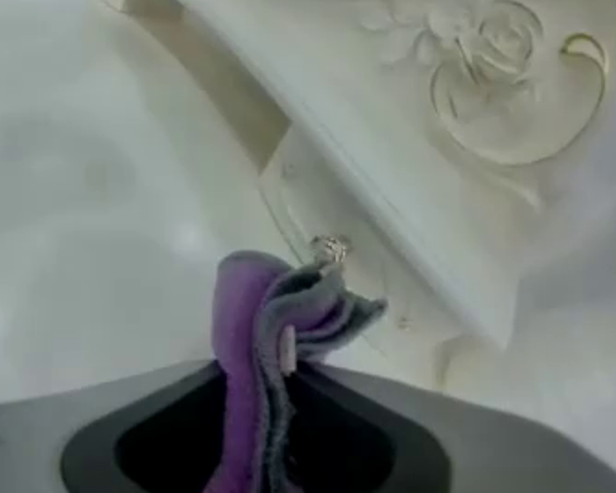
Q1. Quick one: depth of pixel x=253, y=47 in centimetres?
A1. Roughly 17.1 centimeters

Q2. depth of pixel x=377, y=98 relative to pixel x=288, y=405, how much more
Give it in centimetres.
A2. Roughly 15.1 centimeters

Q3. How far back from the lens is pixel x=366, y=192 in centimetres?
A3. Roughly 13.9 centimeters

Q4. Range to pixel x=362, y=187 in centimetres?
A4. Roughly 13.9 centimeters

